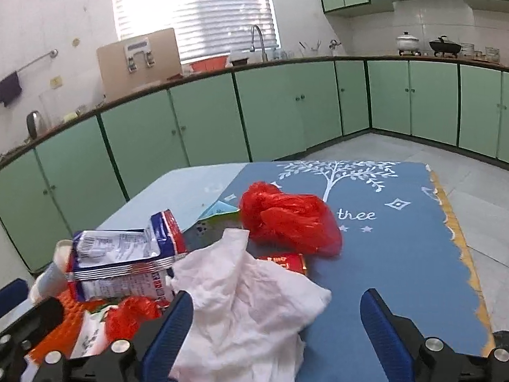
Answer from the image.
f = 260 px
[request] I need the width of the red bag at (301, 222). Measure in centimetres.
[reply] Best guess: 4.5 centimetres.
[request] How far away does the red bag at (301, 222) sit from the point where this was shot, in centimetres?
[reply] Maybe 21.1 centimetres.
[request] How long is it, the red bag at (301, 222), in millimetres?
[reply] around 102 millimetres
